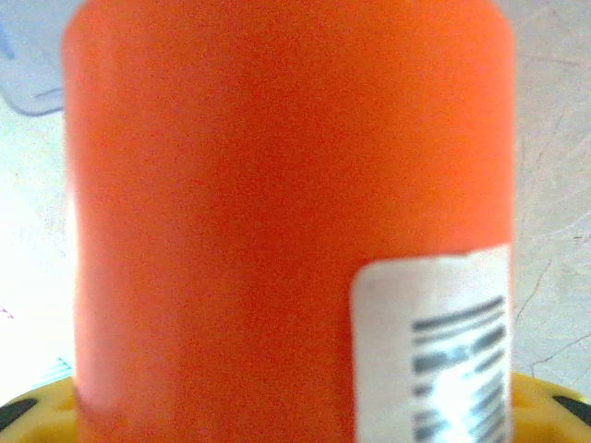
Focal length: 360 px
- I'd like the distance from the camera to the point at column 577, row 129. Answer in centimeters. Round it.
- 8 centimeters.
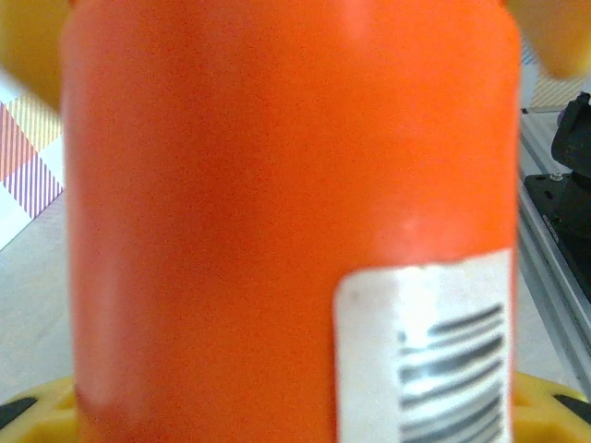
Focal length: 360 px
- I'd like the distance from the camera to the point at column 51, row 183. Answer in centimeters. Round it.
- 65 centimeters.
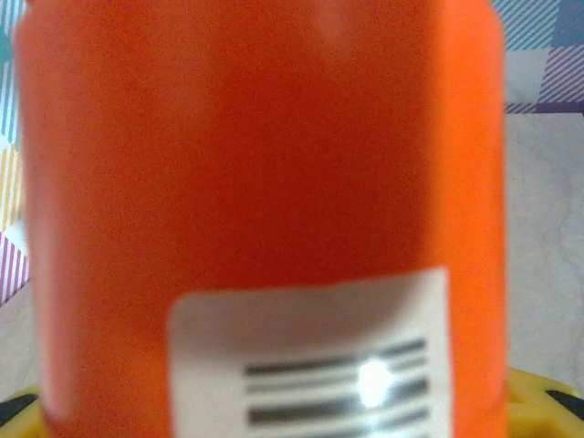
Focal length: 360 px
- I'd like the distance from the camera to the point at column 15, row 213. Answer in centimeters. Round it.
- 51 centimeters.
